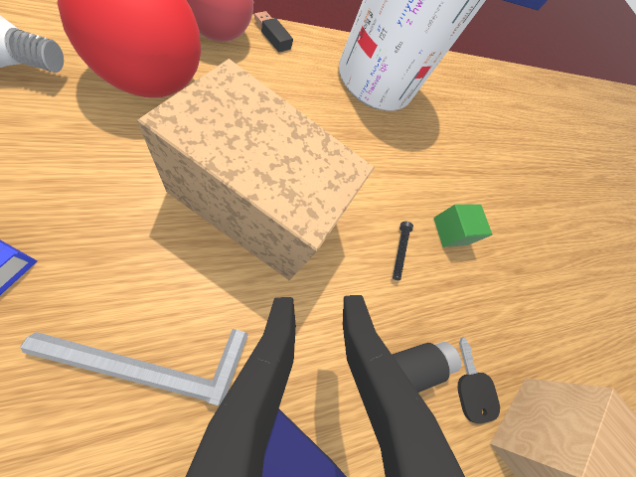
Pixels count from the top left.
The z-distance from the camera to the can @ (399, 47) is 19.0 centimetres.
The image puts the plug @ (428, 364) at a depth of 15.2 centimetres.
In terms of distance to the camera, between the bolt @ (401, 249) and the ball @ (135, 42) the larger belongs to the bolt.
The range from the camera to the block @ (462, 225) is 19.2 centimetres.
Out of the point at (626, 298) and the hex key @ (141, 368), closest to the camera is the hex key @ (141, 368).
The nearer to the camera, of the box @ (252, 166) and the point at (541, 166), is the box @ (252, 166).
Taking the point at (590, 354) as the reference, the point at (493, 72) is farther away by 10.6 centimetres.
